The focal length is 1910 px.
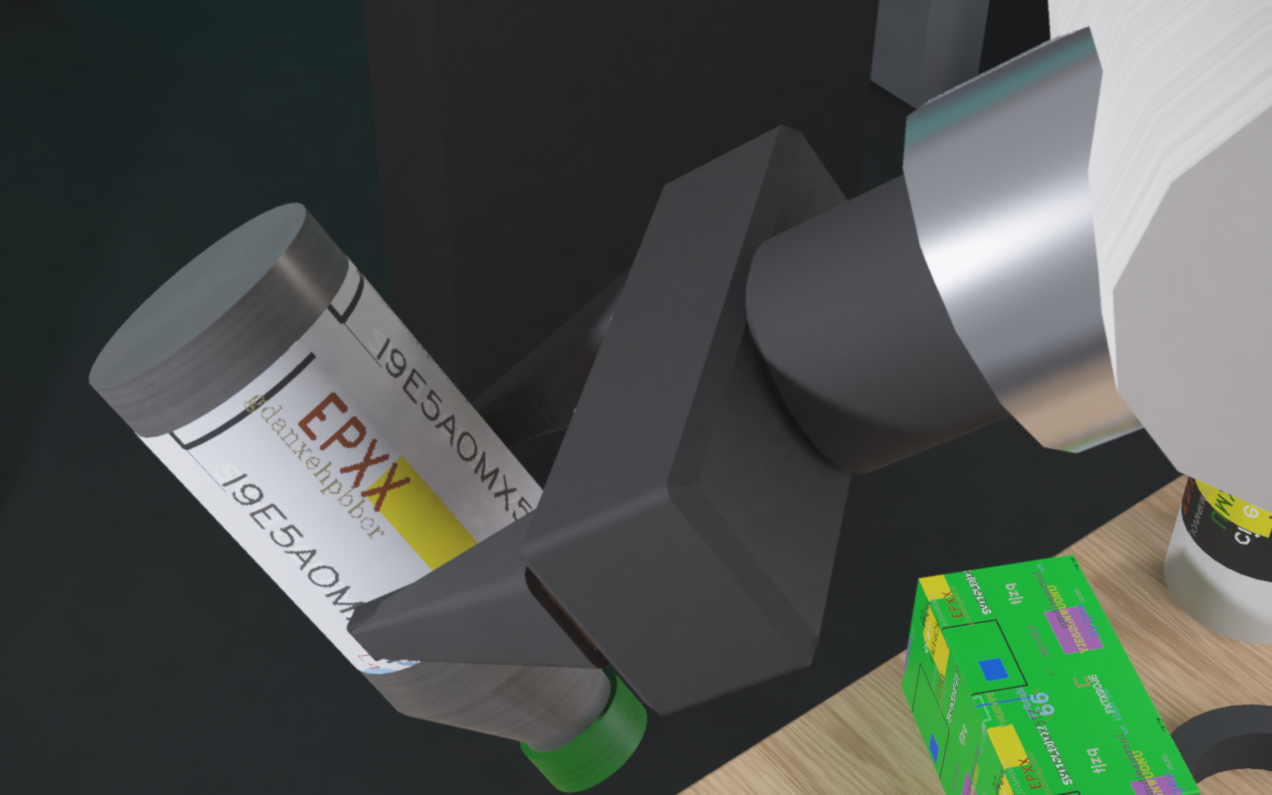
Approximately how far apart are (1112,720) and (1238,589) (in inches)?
5.55

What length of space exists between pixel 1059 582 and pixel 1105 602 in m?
0.098

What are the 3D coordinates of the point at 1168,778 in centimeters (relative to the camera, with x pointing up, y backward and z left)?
(-14.3, -71.6, -20.0)

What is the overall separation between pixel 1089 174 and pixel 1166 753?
1.483 ft

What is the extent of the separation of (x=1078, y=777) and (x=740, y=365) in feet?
1.324

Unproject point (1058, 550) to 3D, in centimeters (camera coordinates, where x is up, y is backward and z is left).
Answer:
(-17.3, -217.0, -48.1)

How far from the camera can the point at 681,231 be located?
42.8 centimetres

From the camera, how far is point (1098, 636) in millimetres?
768

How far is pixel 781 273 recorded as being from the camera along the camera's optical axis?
37.5 centimetres

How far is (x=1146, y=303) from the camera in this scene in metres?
0.304

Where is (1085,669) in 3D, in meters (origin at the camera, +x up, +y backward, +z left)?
(-0.108, -0.756, -0.178)

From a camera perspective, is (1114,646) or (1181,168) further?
(1114,646)

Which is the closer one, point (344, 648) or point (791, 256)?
point (791, 256)

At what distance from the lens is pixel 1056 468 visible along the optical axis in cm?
227.0

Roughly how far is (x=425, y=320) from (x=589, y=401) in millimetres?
1729

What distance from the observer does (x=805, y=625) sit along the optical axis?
1.160ft

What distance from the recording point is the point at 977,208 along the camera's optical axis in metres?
0.339

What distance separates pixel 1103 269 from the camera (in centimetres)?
31.7

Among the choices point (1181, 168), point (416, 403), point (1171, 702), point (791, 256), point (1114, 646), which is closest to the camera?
point (1181, 168)

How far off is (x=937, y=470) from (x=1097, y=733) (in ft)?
5.068

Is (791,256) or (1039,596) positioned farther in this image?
(1039,596)

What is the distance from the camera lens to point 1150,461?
7.486ft

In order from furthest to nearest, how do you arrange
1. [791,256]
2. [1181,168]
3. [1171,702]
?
[1171,702], [791,256], [1181,168]
